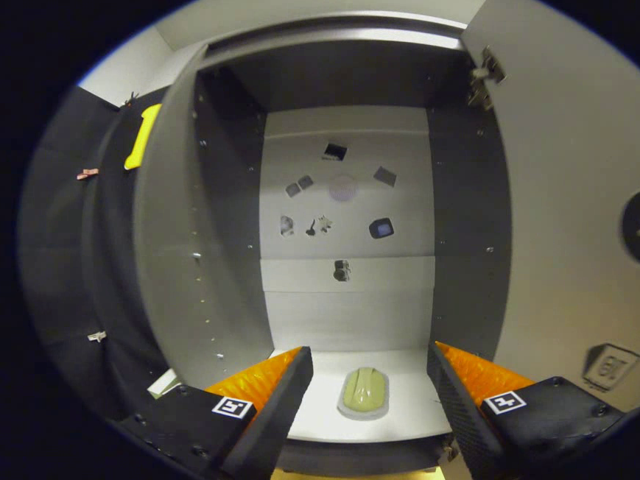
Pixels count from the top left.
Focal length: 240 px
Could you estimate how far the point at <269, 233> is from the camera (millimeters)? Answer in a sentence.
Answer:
That's 474 mm.
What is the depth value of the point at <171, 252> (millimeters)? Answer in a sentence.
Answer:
It's about 231 mm away.
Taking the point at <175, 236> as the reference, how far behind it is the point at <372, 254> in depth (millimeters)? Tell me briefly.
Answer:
Roughly 202 mm farther from the camera.
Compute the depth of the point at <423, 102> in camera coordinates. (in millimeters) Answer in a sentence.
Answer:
It's roughly 386 mm from the lens.
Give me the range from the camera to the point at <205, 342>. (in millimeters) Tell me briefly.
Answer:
Approximately 259 mm.
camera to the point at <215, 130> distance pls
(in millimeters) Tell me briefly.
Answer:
301 mm from the camera.
